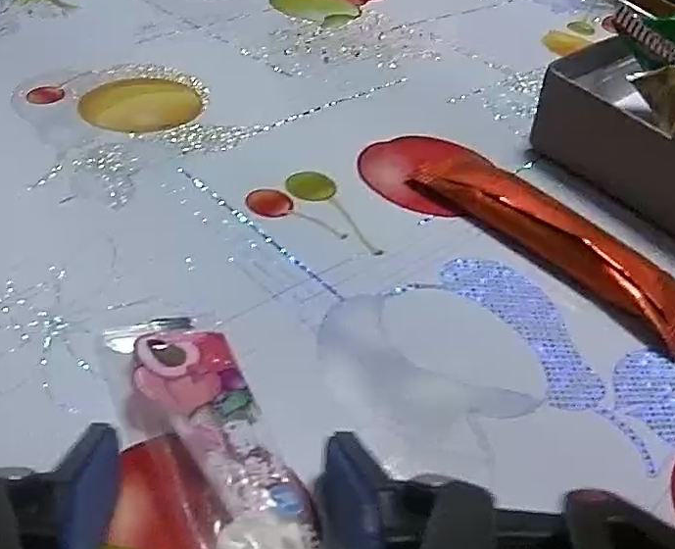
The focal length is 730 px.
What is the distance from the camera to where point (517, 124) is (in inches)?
13.26

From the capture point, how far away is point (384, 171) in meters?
0.29

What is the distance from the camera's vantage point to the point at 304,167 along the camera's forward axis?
0.928 ft

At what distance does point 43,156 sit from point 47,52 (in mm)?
106

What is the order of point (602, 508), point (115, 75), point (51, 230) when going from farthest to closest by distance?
point (115, 75) > point (51, 230) > point (602, 508)

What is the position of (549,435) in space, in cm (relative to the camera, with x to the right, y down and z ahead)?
(6.0, 4.4, 19.5)

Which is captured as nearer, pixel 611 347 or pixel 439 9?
pixel 611 347

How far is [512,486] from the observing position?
180mm

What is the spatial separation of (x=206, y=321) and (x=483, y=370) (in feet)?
0.27

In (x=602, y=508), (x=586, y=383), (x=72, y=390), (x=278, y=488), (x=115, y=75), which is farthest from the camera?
(x=115, y=75)

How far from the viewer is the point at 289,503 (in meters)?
0.16

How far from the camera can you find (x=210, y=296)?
0.22 metres

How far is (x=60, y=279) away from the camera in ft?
0.71

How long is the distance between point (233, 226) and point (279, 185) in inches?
1.27

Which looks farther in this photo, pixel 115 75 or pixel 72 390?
pixel 115 75

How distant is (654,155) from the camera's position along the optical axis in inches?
10.65

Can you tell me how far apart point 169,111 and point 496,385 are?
18.4 centimetres

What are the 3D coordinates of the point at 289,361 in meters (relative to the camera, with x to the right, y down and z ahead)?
(-0.013, 0.024, 0.204)

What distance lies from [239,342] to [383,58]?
0.22 metres

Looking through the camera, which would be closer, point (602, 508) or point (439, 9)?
point (602, 508)

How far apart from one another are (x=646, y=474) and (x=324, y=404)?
0.09 metres

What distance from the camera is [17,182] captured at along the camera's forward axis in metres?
0.25

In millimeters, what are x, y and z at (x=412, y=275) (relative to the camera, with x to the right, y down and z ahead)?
(25, 0, 240)
